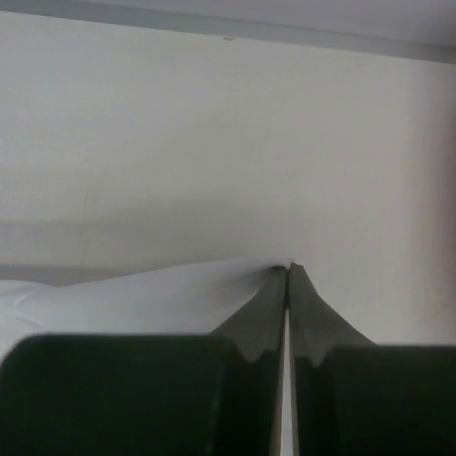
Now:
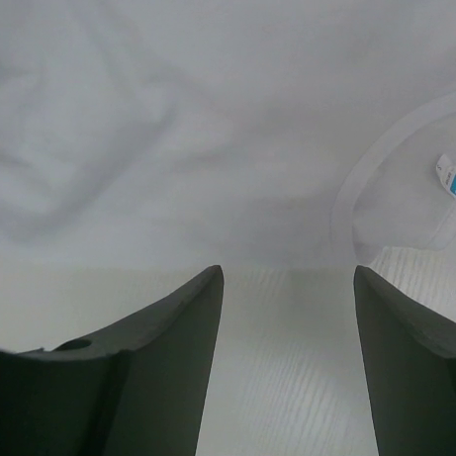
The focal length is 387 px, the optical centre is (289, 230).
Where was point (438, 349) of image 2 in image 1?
on the gripper
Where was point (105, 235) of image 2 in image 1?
out of view
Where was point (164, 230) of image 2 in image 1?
out of view
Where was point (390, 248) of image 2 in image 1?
out of view
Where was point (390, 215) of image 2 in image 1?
out of view
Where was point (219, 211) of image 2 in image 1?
out of view
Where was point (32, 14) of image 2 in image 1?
out of view
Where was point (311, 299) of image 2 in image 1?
out of view
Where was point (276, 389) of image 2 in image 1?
out of view
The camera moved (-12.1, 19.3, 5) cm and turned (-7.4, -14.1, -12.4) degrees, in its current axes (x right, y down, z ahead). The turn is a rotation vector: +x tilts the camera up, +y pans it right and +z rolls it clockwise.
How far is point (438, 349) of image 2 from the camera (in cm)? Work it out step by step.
Match in image 1: it moves with the camera, so can't triangulate
Depth ≈ 7.2 cm
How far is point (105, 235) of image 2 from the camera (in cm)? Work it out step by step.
Match in image 1: out of view, so can't triangulate
Depth ≈ 29.5 cm
